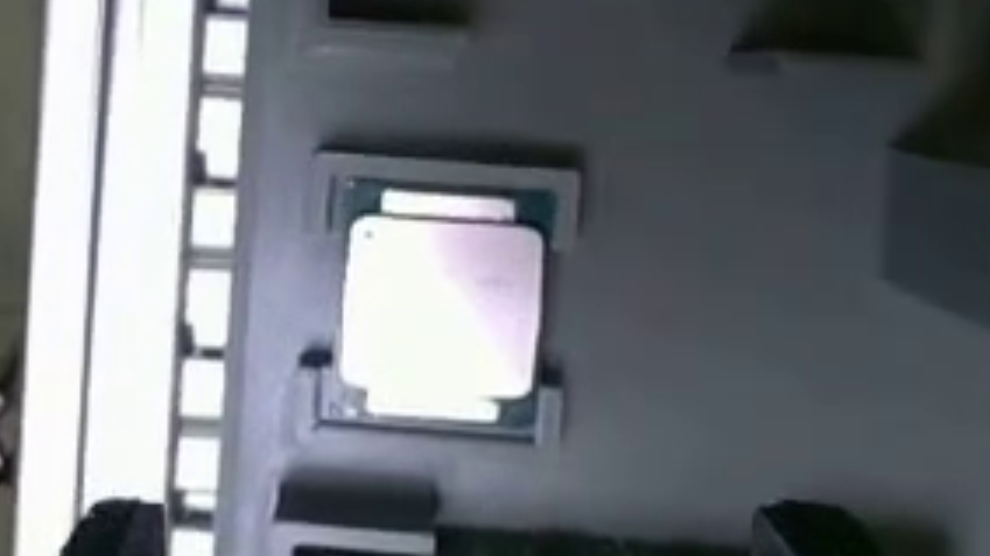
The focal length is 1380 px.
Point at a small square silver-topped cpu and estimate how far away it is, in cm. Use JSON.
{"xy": [442, 295], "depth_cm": 29.0}
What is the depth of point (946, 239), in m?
0.26
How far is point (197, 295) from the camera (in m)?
0.32
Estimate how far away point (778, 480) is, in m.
0.30
